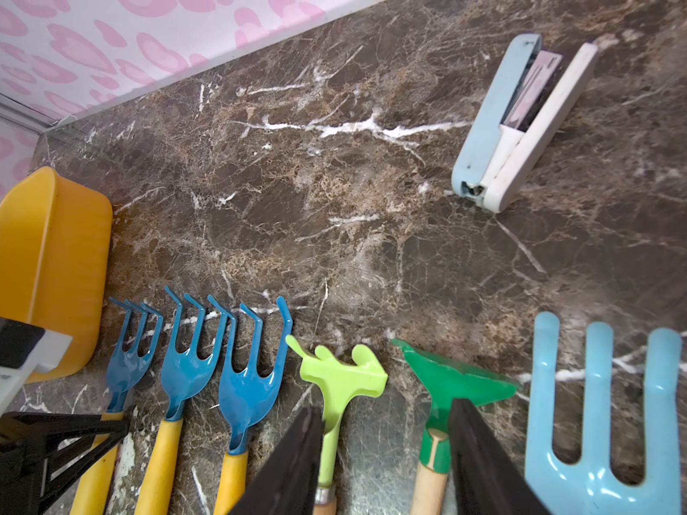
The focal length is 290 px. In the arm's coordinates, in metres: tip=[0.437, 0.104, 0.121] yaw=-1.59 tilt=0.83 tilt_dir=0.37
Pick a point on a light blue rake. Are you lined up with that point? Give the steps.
Light blue rake: pixel (579, 489)
Going straight down, the gripper lands at: (446, 389)
Gap right in the image ≈ 0.066 m
Gap up in the image ≈ -0.044 m
Image right, in the arm's axes = (cos(yaw), sin(yaw)) = (cos(-1.59), sin(-1.59)) = (-0.019, -1.000)
Image up, in the arm's axes = (-sin(yaw), cos(yaw)) = (1.000, -0.019)
Move = gap right × image right + gap up × image up = 0.066 × (-0.019, -1.000) + (-0.044) × (1.000, -0.019) = (-0.045, -0.065) m
New position = tip + move = (0.437, 0.104) + (-0.045, -0.065) = (0.392, 0.039) m
Length of the move = √((-0.045)² + (-0.065)²) = 0.079 m
Lined up (within 0.02 m)? 0.079 ≥ 0.02, so no
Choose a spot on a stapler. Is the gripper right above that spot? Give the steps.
Stapler: pixel (516, 124)
Going straight down, the gripper lands at: (446, 389)
Gap right in the image ≈ 0.056 m
Gap up in the image ≈ 0.147 m
Image right, in the arm's axes = (cos(yaw), sin(yaw)) = (cos(-1.59), sin(-1.59)) = (-0.019, -1.000)
Image up, in the arm's axes = (-sin(yaw), cos(yaw)) = (1.000, -0.019)
Move = gap right × image right + gap up × image up = 0.056 × (-0.019, -1.000) + 0.147 × (1.000, -0.019) = (0.146, -0.059) m
New position = tip + move = (0.437, 0.104) + (0.146, -0.059) = (0.583, 0.045) m
Length of the move = √(0.146² + (-0.059)²) = 0.157 m
Lined up (within 0.02 m)? 0.157 ≥ 0.02, so no
